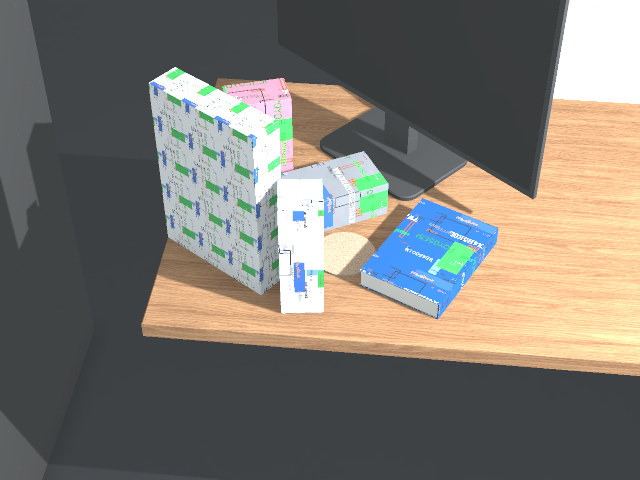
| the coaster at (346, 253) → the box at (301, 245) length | 19 centimetres. |
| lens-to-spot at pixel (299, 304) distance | 164 centimetres. |
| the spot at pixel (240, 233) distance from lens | 162 centimetres. |
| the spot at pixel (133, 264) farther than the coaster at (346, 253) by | 107 centimetres. |
